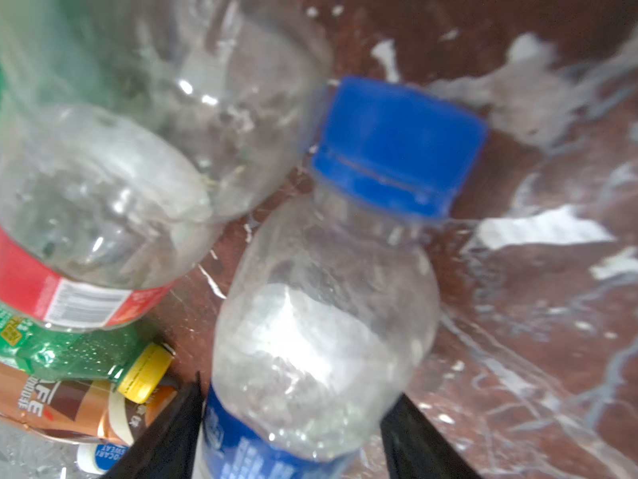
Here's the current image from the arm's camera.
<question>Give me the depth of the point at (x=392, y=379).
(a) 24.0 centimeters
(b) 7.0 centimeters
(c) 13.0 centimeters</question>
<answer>(b)</answer>
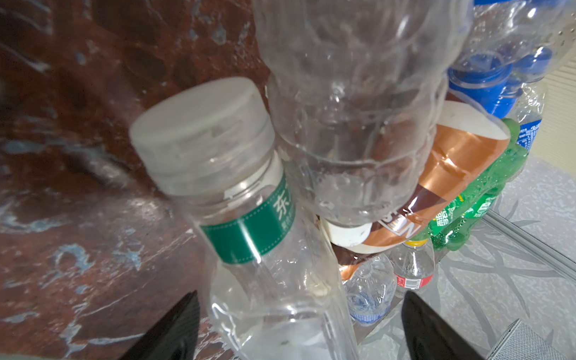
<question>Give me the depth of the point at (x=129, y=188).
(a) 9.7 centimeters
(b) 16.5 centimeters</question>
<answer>(a)</answer>
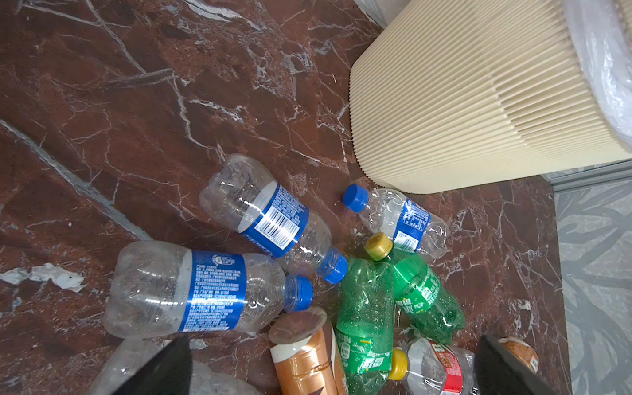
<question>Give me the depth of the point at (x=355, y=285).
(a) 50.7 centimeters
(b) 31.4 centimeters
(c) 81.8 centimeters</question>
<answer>(b)</answer>
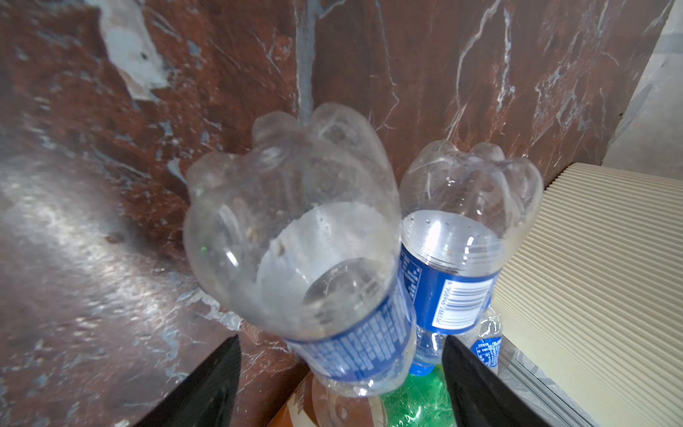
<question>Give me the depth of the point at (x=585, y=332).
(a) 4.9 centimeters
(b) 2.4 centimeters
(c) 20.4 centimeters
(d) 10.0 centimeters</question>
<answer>(c)</answer>
